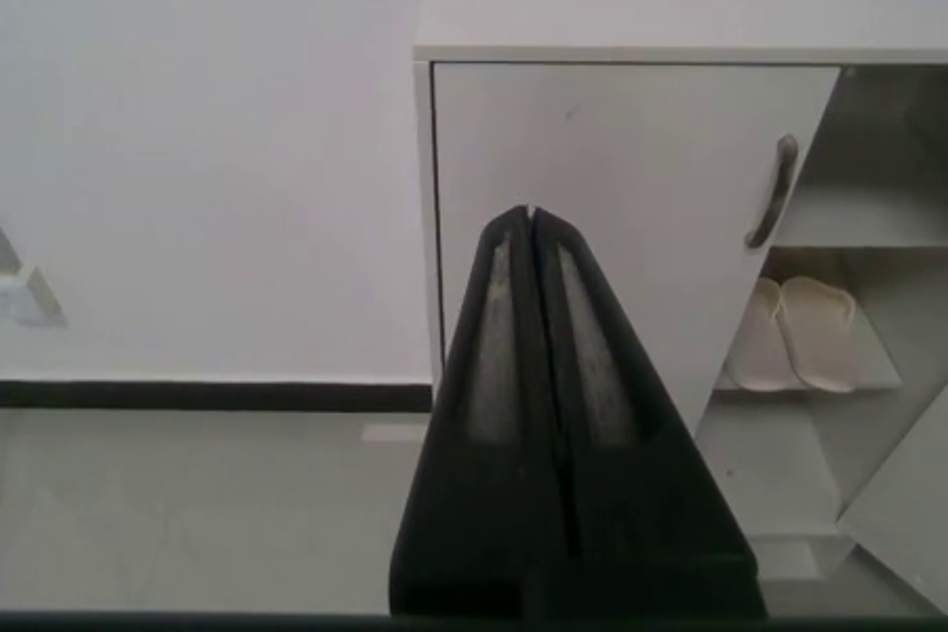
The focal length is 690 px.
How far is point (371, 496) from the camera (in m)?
1.123
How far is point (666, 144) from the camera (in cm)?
48.3
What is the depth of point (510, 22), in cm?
44.6
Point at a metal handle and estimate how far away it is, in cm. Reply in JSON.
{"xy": [786, 148], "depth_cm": 48.4}
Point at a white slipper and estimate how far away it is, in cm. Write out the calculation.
Pixel: (816, 317)
Opposite edges: (785, 336), (850, 333)
Size in the image = sqrt((850 - 785)**2 + (336 - 333)**2) = 65 px
True size ~ 8.4 cm
Distance from the camera = focal length * true size / size in the image = 690 * 8.4 / 65 = 89.2 cm
